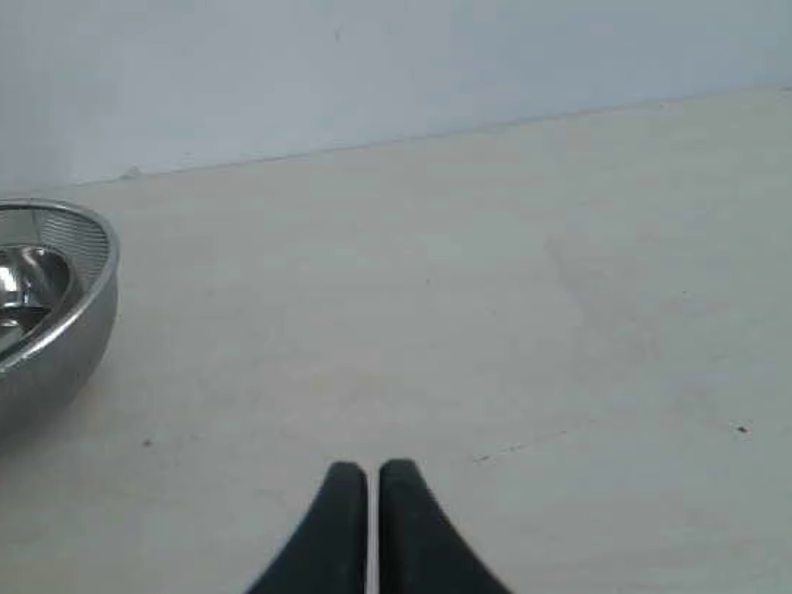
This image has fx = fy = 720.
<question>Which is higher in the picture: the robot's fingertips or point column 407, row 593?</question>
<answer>The robot's fingertips</answer>
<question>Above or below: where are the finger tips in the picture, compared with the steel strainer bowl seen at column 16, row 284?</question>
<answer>Below</answer>
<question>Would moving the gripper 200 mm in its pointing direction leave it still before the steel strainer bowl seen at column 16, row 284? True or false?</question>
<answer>True</answer>
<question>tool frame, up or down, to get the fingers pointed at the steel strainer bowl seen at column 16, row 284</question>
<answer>Down</answer>
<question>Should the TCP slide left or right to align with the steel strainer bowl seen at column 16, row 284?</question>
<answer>Left</answer>
